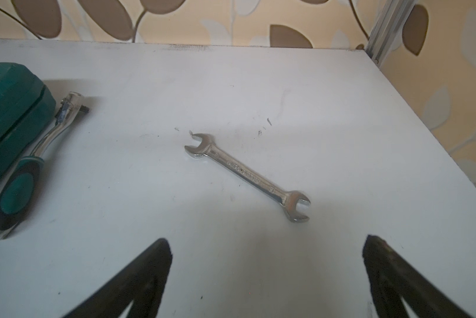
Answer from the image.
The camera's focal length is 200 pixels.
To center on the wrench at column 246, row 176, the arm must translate left.
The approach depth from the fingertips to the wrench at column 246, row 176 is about 10cm.
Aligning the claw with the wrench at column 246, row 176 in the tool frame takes 2cm to the left and 3cm down.
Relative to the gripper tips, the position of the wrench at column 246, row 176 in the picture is higher.
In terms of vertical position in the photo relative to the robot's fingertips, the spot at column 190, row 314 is further down.
